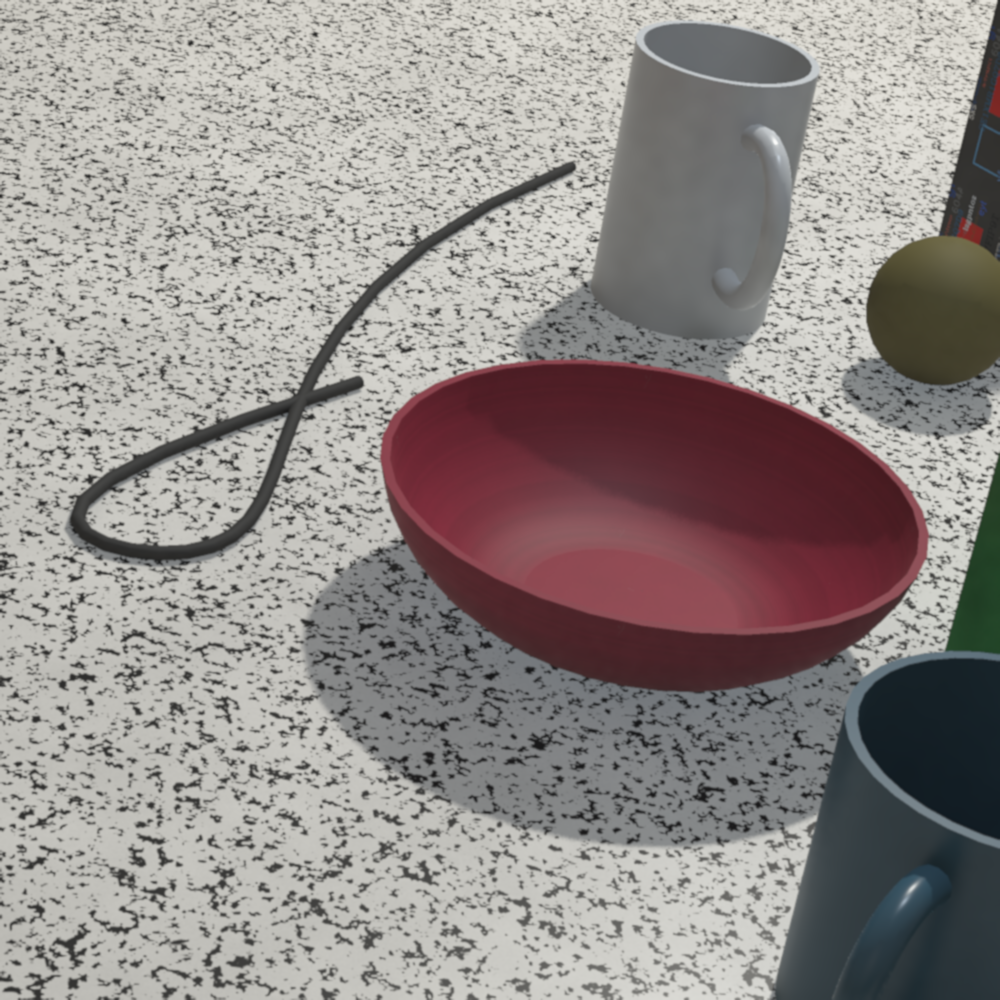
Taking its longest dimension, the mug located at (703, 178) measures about 12 centimetres.
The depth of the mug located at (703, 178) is 96 centimetres.
